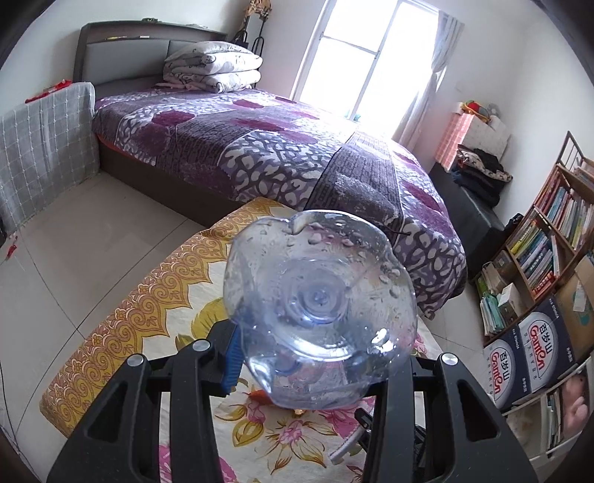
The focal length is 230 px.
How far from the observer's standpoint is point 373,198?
0.598 metres

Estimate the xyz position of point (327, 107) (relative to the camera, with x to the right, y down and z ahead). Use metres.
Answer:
(0.406, -1.592, 2.278)

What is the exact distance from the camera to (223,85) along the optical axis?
1227mm

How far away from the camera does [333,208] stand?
58.8cm

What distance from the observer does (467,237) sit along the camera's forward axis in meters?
1.154

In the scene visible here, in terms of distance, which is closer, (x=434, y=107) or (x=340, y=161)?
(x=340, y=161)

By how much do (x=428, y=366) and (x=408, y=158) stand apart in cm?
155.5

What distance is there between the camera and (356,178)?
65.6 cm

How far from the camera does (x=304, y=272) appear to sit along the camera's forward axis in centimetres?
9.3

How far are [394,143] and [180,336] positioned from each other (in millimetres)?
1858

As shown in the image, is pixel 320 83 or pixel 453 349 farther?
pixel 320 83

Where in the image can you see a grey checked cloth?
(40, 137)

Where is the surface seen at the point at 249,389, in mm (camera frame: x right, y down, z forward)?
(-59, 199, 268)

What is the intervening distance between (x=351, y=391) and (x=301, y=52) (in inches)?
111.19

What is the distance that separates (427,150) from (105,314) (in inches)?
111.60

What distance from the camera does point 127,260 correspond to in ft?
2.032

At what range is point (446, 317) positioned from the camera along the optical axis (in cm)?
86.2
